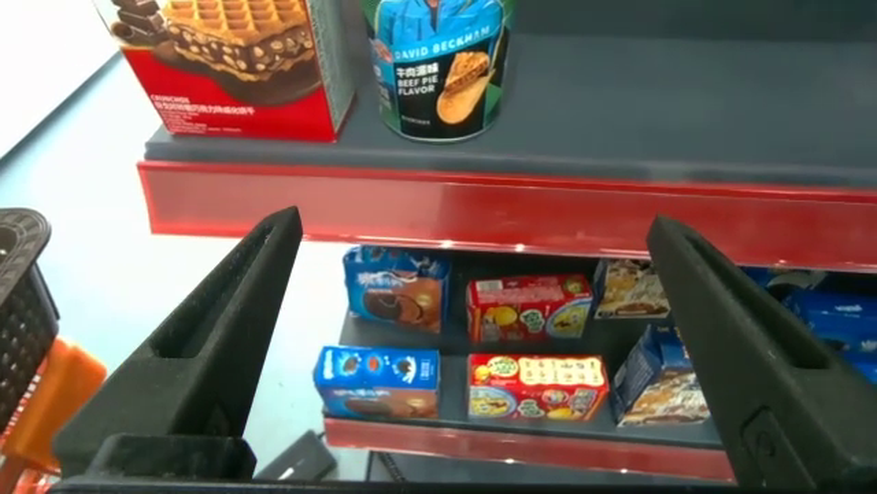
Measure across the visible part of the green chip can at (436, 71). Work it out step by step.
Real span ~ 6.0 cm
Edges: (374, 71), (502, 71)
Apparent span = 502 - 374 = 128 px
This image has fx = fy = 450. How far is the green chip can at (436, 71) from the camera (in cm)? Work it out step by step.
Distance from the camera = focal length * real span / apparent span = 450 * 6.0 / 128 = 21.1 cm
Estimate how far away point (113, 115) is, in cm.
180.0
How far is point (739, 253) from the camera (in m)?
0.224
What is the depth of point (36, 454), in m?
0.275
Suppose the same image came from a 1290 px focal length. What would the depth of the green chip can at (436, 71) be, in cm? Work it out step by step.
Distance from the camera = focal length * real span / apparent span = 1290 * 6.0 / 128 = 60.5 cm
